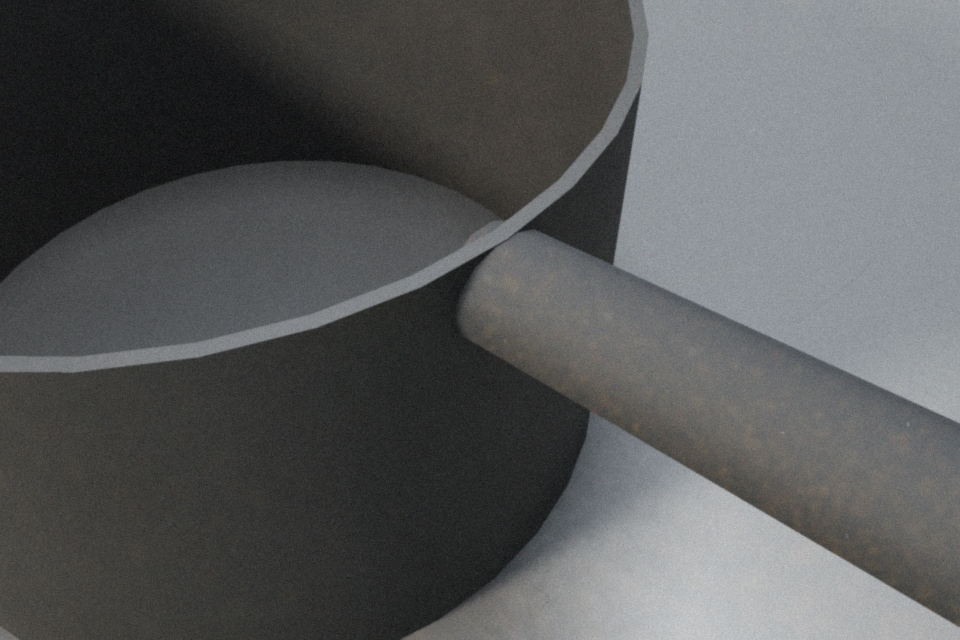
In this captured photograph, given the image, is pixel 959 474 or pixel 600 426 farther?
pixel 600 426

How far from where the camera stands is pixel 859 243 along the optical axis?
1.077 ft

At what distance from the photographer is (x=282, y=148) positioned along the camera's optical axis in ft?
1.15

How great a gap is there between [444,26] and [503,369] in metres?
0.15

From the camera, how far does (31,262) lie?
0.32m

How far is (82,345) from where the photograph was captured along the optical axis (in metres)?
0.29

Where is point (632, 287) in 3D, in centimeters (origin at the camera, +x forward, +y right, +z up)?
(14.7, 2.3, 0.5)

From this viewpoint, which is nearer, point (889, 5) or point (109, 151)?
point (109, 151)

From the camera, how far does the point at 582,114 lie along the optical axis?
261mm

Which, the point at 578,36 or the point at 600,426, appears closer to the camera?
the point at 578,36

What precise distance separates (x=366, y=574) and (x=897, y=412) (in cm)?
12.0

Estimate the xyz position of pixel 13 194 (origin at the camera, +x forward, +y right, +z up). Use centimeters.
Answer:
(30.8, -14.5, 3.9)

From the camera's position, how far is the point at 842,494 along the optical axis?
11.8 cm

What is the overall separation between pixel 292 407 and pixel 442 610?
0.320 feet

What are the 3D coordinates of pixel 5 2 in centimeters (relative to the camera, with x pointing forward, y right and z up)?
(28.0, -13.4, 9.0)

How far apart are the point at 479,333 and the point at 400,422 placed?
0.99 inches

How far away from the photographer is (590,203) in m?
0.18

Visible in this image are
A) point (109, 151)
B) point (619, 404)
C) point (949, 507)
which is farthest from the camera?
point (109, 151)

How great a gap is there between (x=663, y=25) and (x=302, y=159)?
0.565 feet

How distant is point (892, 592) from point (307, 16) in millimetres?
237

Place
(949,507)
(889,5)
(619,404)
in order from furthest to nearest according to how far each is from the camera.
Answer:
(889,5) > (619,404) > (949,507)

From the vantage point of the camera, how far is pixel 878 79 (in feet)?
1.29

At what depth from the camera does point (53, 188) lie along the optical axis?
0.32 metres
